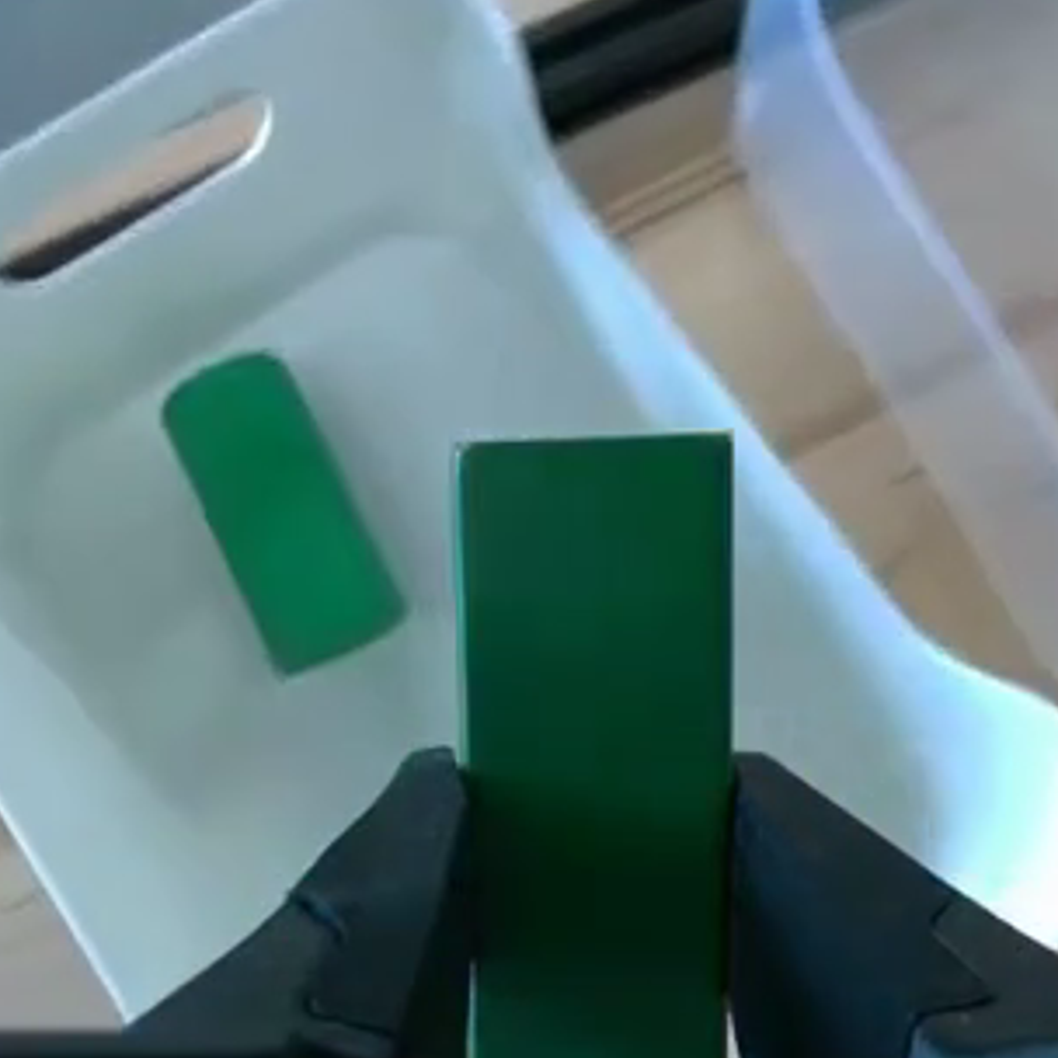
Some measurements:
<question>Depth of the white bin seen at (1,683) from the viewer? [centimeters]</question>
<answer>19.6 cm</answer>
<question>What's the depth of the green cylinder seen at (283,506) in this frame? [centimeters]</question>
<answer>23.6 cm</answer>
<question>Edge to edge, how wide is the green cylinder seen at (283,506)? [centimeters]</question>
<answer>2.9 cm</answer>
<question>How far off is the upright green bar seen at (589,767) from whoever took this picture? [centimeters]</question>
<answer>9.3 cm</answer>
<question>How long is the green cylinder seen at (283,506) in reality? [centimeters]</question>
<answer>6.7 cm</answer>
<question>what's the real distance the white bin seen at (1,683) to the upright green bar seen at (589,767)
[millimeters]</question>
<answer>139 mm</answer>
